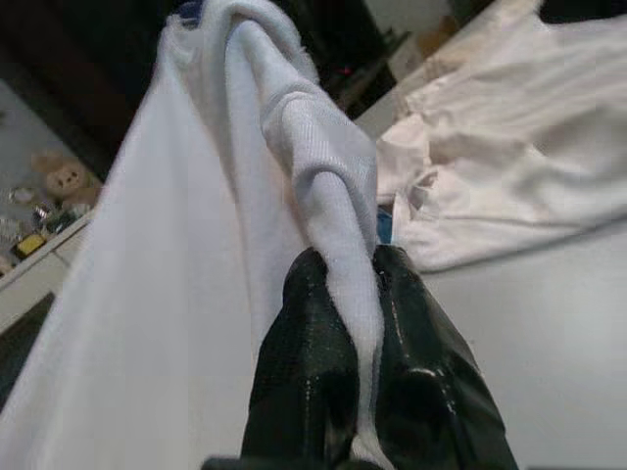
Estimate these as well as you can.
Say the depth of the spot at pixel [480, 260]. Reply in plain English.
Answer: The camera is separated from the spot at pixel [480, 260] by 27.1 cm.
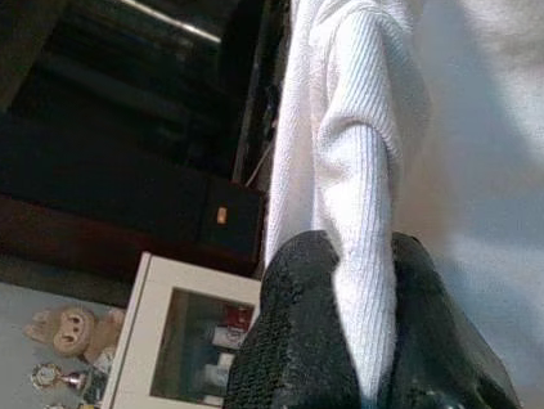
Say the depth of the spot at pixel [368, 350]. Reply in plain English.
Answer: The camera is separated from the spot at pixel [368, 350] by 6.1 cm.
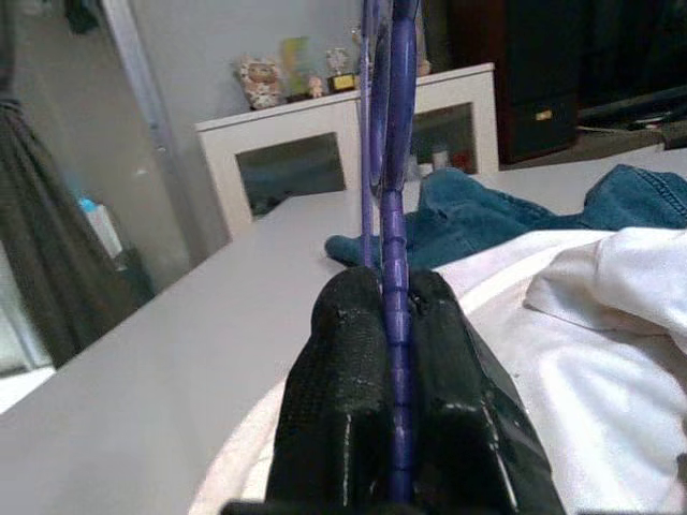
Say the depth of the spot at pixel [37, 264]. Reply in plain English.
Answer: The camera is separated from the spot at pixel [37, 264] by 110.2 cm.
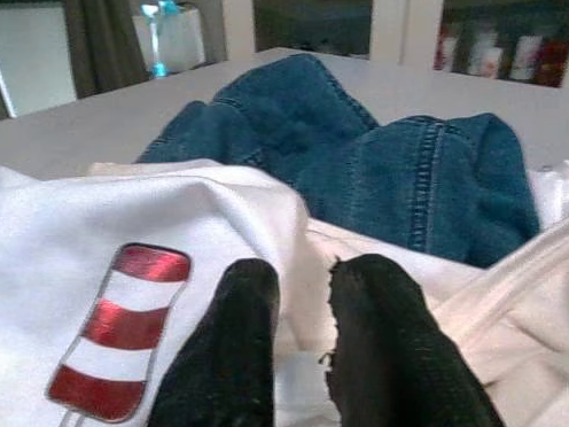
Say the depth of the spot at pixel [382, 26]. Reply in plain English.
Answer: The camera is separated from the spot at pixel [382, 26] by 93.6 cm.
